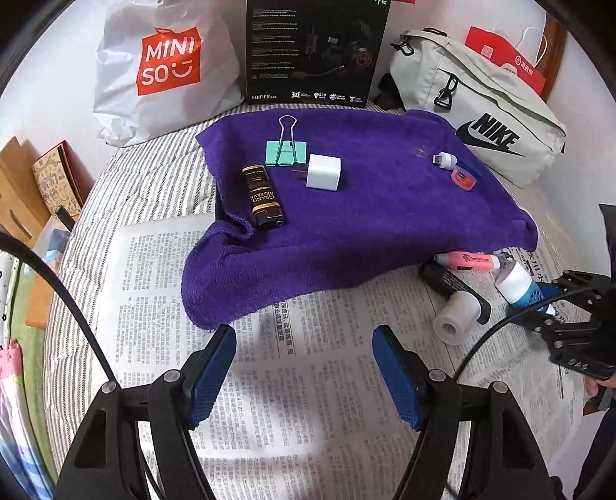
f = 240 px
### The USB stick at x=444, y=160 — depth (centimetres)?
24.7 centimetres

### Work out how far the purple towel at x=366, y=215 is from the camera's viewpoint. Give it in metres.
0.200 metres

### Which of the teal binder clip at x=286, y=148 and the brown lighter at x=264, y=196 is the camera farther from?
The teal binder clip

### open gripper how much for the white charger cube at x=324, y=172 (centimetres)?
2.9 centimetres

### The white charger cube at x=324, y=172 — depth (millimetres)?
193 millimetres

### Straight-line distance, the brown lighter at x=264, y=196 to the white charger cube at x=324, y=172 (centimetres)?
5.6 centimetres

